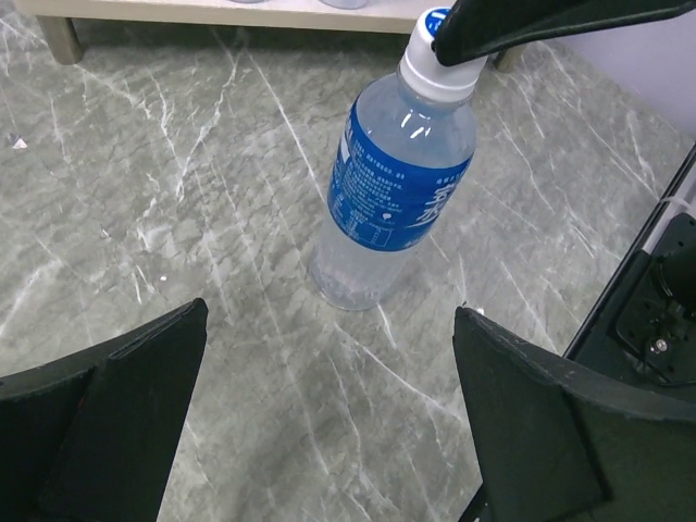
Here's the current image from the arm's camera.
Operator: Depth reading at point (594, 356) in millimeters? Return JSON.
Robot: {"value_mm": 350}
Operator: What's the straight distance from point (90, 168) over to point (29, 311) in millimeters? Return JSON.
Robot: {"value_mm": 119}
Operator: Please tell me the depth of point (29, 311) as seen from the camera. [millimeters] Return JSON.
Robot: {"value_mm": 271}
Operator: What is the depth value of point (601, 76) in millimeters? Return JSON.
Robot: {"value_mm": 557}
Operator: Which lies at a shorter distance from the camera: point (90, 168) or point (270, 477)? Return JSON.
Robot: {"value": "point (270, 477)"}
